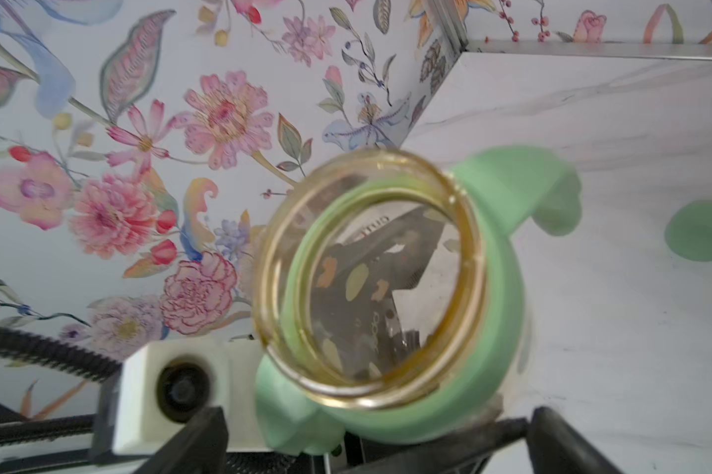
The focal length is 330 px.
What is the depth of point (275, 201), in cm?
65.6
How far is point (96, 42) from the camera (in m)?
0.422
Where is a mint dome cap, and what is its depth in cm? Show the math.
Location: (703, 230)
Endpoints: (702, 200), (702, 261)
Apparent size = 261 - 200 = 61 px
True size ≈ 6.3 cm
Distance = focal length × true size / apparent size = 330 × 6.3 / 61 = 34.1 cm
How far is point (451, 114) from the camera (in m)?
0.682
